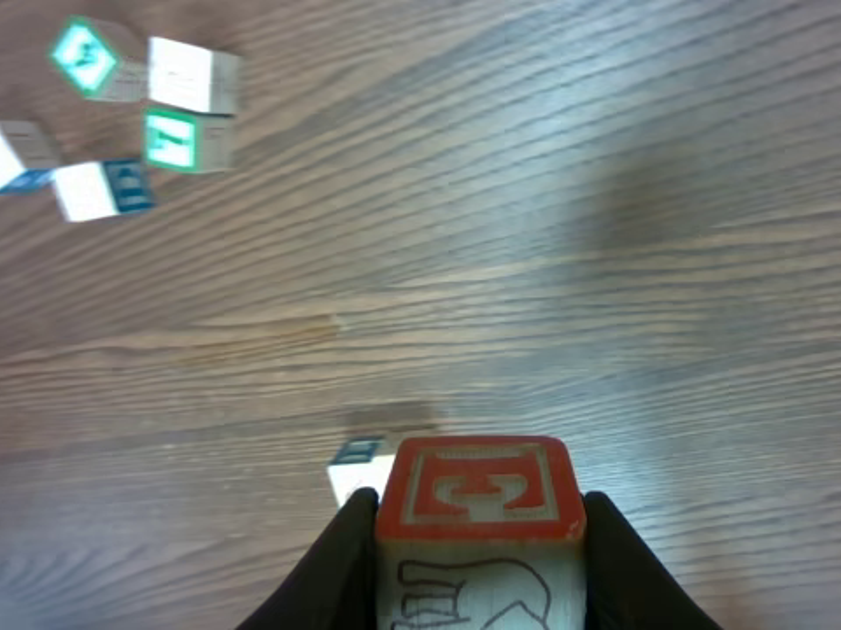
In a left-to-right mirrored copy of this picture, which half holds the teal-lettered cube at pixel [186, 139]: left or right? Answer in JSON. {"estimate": "right"}
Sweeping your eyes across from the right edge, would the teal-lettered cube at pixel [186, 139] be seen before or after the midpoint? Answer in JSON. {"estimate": "after"}
